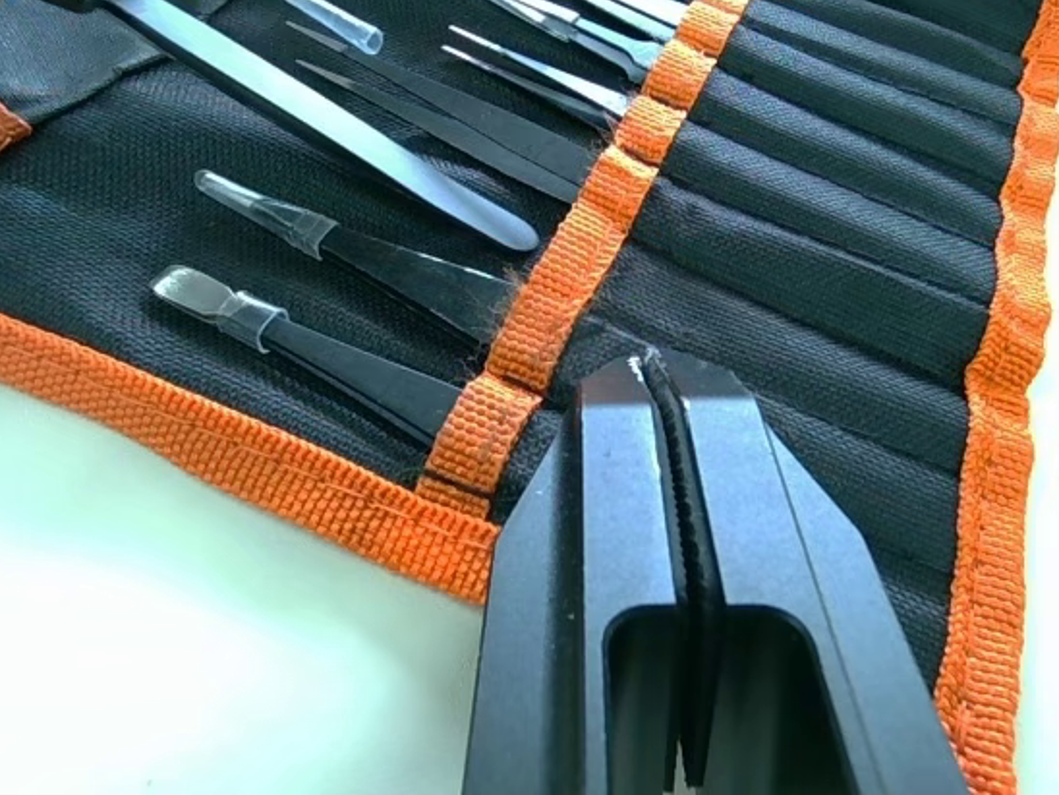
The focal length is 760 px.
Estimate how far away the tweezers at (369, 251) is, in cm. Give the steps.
Physical span ≈ 5.2 cm
Edge pixels: (209, 170), (501, 317)
Apparent span = sqrt((501 - 209)^2 + (317 - 170)^2) = 327 px
Distance from the camera = focal length * physical span / apparent span = 760 * 5.2 / 327 = 12.1 cm
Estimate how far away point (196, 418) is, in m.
0.095
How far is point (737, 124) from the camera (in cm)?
13.4
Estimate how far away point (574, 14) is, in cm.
14.3
